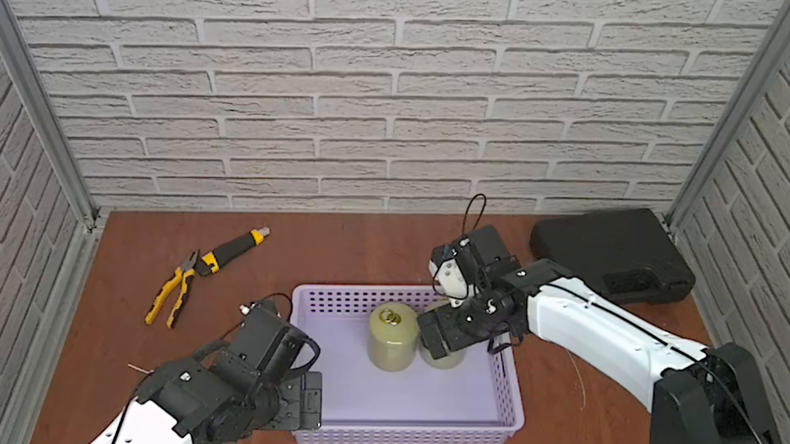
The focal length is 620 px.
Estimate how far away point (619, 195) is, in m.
1.230
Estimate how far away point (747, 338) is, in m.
1.051
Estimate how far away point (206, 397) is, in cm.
53.0
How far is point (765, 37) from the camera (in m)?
0.966
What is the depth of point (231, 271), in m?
1.144
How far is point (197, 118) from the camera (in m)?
1.103
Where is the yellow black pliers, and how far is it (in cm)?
(184, 271), 111.4 cm
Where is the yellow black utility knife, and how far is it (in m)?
(210, 262), 1.128 m
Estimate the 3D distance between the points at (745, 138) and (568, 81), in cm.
32.9
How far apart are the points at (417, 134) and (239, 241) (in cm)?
38.6
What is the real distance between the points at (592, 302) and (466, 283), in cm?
18.3
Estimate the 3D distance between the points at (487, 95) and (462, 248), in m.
0.412
